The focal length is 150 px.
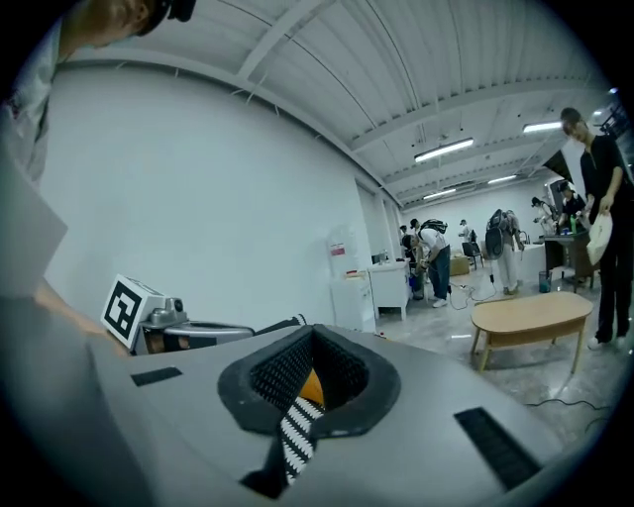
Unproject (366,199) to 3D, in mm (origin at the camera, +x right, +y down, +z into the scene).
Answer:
(1170, -1140, 3227)

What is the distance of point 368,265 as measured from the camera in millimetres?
2203

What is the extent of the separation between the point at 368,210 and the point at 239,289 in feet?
9.997

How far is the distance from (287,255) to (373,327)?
3.527 ft

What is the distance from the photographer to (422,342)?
1.216 metres

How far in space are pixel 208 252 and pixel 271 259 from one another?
1.376 ft

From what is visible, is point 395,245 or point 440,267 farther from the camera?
point 395,245

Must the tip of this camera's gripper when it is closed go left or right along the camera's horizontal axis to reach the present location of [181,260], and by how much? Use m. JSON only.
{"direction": "left", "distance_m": 0.672}

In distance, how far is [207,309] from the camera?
67.0 cm

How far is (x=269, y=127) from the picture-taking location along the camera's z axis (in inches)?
48.24

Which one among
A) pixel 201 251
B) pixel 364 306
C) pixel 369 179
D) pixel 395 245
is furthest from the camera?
pixel 395 245

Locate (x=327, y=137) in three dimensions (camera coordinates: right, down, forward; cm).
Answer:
(17.7, -155.4, 178.8)

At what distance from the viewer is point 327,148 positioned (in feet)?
6.562

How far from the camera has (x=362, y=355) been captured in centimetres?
6.3

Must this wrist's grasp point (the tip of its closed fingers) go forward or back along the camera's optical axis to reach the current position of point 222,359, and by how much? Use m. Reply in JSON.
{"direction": "back", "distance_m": 0.051}

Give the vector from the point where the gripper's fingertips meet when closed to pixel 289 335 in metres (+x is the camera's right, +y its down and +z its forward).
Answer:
(-0.010, 0.006, -0.012)

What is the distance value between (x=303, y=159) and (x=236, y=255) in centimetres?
128.0

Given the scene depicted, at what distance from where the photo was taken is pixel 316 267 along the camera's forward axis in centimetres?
135.2

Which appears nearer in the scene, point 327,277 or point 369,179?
point 327,277

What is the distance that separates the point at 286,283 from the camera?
1088 mm

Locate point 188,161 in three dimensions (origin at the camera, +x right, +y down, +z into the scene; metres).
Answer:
(-0.775, -0.541, 0.683)

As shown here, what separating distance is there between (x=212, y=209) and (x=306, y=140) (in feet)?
4.959

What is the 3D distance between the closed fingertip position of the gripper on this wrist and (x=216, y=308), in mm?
844

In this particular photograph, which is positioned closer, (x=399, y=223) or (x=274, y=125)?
(x=274, y=125)

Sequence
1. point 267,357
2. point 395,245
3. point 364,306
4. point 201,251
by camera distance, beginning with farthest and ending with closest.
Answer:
point 395,245
point 364,306
point 201,251
point 267,357

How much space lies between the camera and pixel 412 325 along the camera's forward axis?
160.0 centimetres

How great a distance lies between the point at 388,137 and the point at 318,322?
8.784 ft
